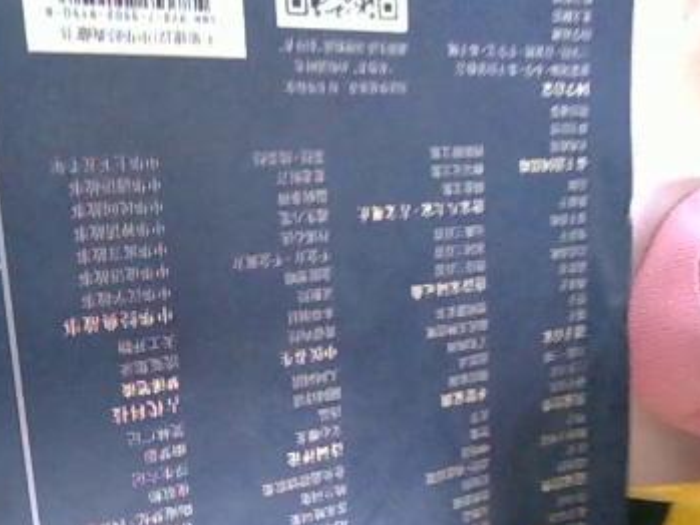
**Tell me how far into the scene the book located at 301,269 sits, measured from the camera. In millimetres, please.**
137

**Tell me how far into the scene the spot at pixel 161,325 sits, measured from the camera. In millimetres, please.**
123

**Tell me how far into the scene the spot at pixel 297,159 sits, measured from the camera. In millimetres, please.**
138

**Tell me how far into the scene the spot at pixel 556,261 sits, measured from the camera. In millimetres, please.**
168

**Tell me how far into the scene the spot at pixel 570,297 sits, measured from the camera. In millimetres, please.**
170

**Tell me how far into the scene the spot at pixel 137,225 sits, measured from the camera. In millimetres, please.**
122

